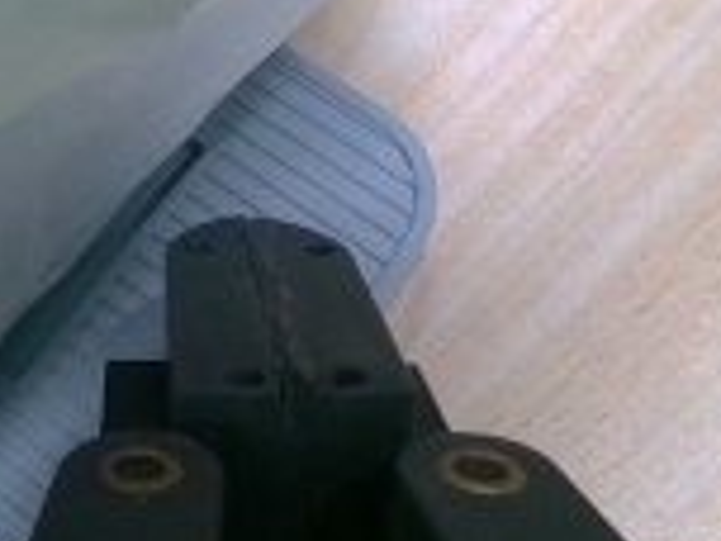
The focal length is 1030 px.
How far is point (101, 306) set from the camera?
0.108m

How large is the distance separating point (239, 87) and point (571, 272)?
45 millimetres

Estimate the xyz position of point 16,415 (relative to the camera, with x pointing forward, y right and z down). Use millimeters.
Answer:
(103, -36, 15)

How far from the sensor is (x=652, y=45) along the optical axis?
14.1 centimetres

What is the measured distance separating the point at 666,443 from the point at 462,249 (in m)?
0.031

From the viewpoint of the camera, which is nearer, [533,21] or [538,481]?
[538,481]

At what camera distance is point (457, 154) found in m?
0.135

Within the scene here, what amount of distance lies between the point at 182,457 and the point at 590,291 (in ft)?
0.226

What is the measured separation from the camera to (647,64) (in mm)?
140

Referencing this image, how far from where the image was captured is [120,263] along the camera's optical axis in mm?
111

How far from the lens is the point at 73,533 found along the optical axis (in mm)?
63

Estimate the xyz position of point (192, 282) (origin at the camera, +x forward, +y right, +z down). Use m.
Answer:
(0.092, -0.015, 0.001)

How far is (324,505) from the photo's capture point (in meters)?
0.079

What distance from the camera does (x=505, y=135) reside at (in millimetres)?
136

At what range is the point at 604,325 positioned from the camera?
12.6cm

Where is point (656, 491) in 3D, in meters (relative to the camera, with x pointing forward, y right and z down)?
(0.119, 0.031, 0.024)

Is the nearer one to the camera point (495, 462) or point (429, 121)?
point (495, 462)

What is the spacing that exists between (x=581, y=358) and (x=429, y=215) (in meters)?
0.024

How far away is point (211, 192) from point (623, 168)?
0.170ft

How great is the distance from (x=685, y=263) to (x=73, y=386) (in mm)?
72

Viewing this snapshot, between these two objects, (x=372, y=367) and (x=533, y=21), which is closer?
(x=372, y=367)
